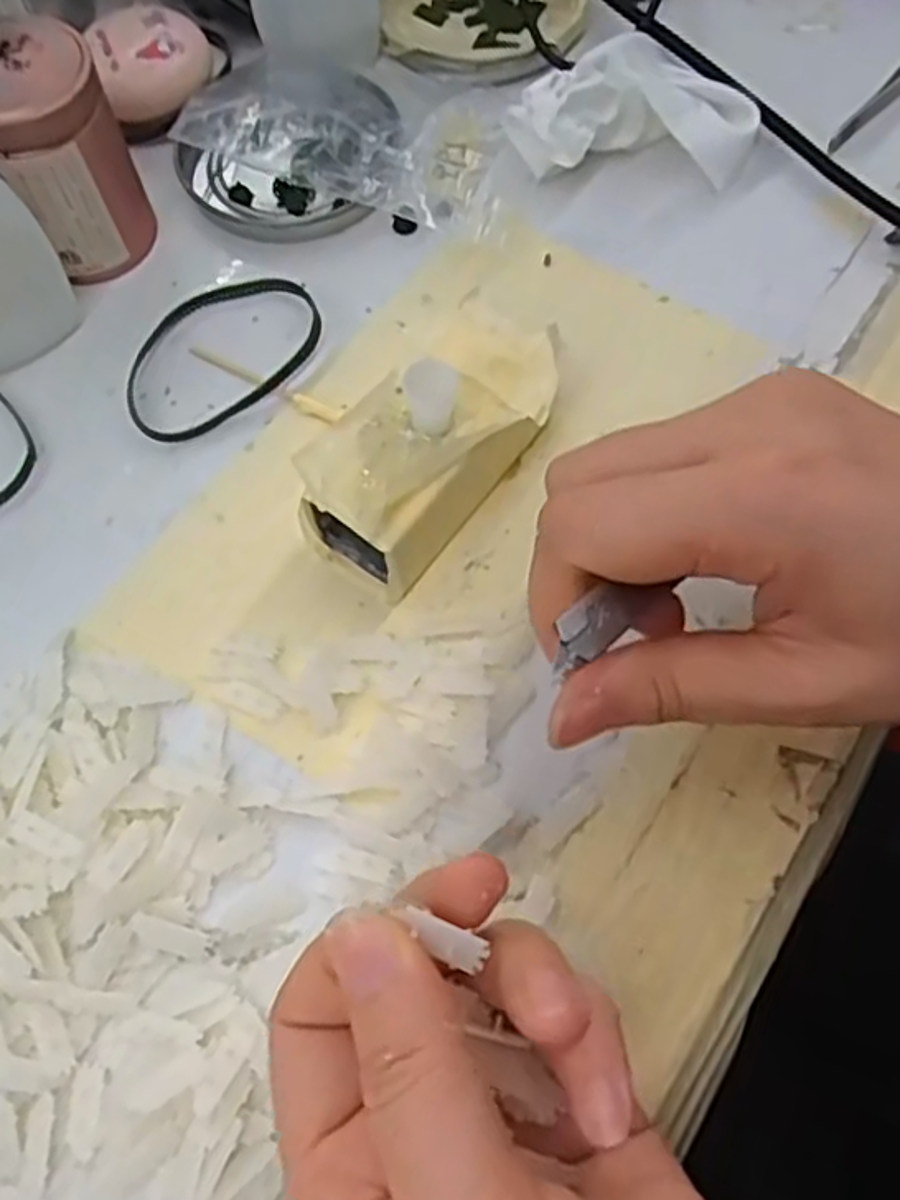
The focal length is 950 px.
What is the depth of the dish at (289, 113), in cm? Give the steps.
Endpoints: (168, 138), (402, 138)
True size ≈ 8.2 cm
Size in pixels = 402 - 168 = 234 px
Depth = focal length × true size / size in pixels = 950 × 8.2 / 234 = 33.3 cm
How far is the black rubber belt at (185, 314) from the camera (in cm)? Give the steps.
Endpoints: (126, 409), (311, 296)
True size ≈ 7.0 cm
Size in pixels = √((311 - 126)² + (409 - 296)²) = 217 px
Depth = focal length × true size / size in pixels = 950 × 7.0 / 217 = 30.6 cm
